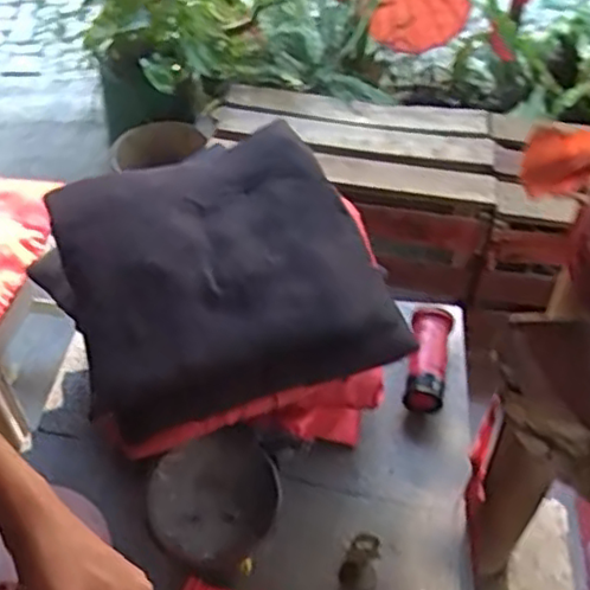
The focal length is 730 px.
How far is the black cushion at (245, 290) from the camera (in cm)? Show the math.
Endpoints: (82, 337), (361, 224)
Actual size ≈ 35.5 cm
Apparent size = sqrt((361 - 82)^2 + (337 - 224)^2) = 301 px
Depth = focal length * actual size / apparent size = 730 * 35.5 / 301 = 86.1 cm
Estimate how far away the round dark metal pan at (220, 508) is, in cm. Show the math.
Endpoints: (221, 430), (221, 573)
Actual size ≈ 17.4 cm
Apparent size = 573 - 430 = 143 px
Depth = focal length * actual size / apparent size = 730 * 17.4 / 143 = 88.8 cm
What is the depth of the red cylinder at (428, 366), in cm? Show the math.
Endpoints: (434, 307), (422, 413)
Actual size ≈ 15.7 cm
Apparent size = sqrt((434 - 422)^2 + (413 - 307)^2) = 107 px
Depth = focal length * actual size / apparent size = 730 * 15.7 / 107 = 107.1 cm
